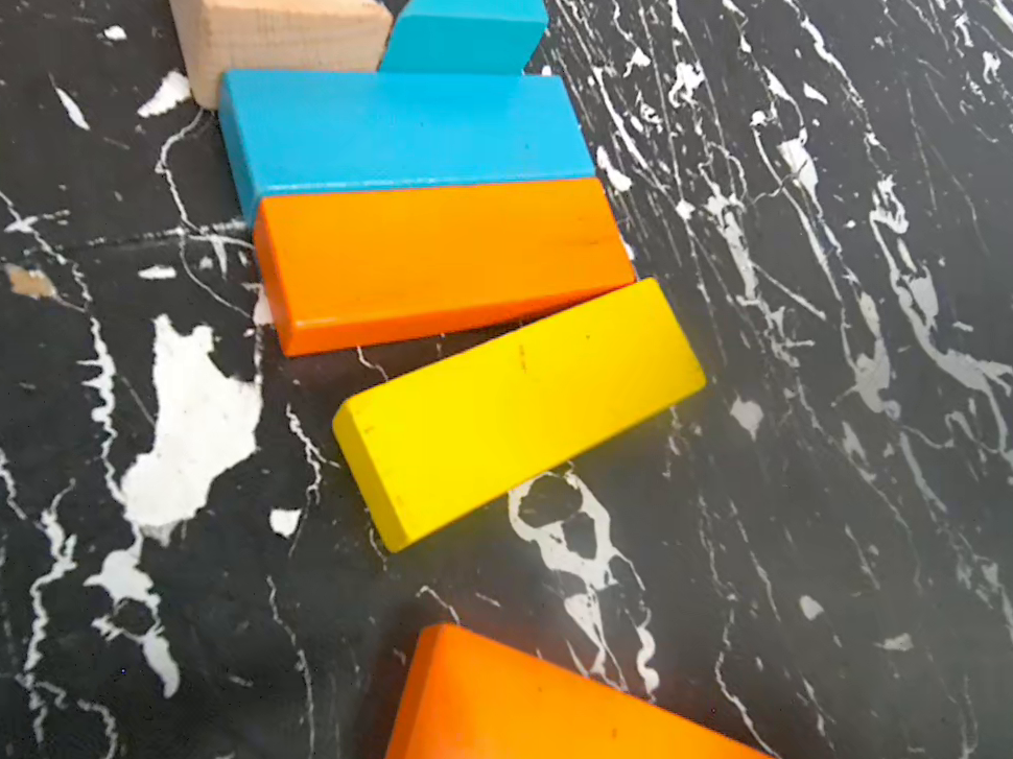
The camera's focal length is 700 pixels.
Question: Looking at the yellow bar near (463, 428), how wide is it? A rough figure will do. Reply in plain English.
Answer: 3 cm, roughly.

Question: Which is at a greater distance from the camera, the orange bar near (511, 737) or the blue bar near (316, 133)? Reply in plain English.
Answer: It's the blue bar.

